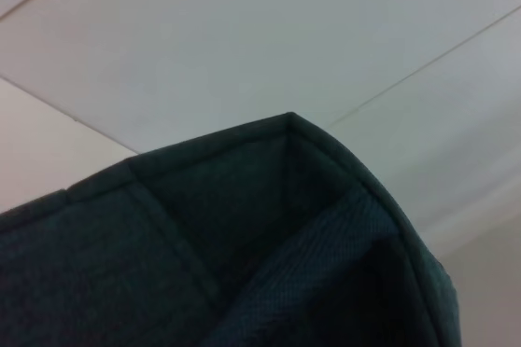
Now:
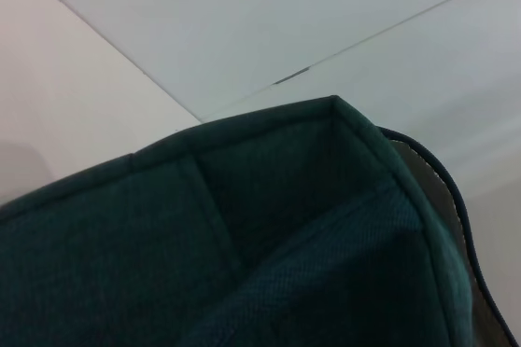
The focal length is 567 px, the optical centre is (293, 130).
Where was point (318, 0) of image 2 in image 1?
[312, 80]
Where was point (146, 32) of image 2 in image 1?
[155, 132]
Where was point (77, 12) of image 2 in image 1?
[91, 126]
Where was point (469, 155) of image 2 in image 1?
[488, 186]
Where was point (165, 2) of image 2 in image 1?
[170, 105]
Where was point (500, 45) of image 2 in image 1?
[497, 87]
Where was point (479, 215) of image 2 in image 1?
[510, 242]
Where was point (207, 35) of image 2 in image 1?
[213, 125]
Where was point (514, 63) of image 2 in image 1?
[515, 100]
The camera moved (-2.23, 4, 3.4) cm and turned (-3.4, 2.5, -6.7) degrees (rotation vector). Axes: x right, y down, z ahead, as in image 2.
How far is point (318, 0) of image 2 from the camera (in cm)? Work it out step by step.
In image 1: (312, 80)
Lens distortion: small
Without the rotation = (312, 80) rotated by (3.4, -2.5, 6.7) degrees = (295, 47)
Shift in y = 47 - 0 = 47 px
Pixels from centre = 47 - 130 = -83 px
Depth = (focal length * move down - pixels from centre * move ahead) / shift = (567 * 4 - (-83) * 3.4) / 47 = (2268 - (-282.2)) / 47 = 2550.2 / 47 = 54.3 cm
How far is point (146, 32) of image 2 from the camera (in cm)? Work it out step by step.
In image 1: (155, 132)
Lens distortion: small
Without the rotation = (155, 132) rotated by (3.4, -2.5, 6.7) degrees = (131, 80)
Shift in y = 80 - 32 = 48 px
Pixels from centre = 80 - 130 = -50 px
Depth = (focal length * move down - pixels from centre * move ahead) / shift = (567 * 4 - (-50) * 3.4) / 48 = (2268 - (-170)) / 48 = 2438 / 48 = 50.8 cm
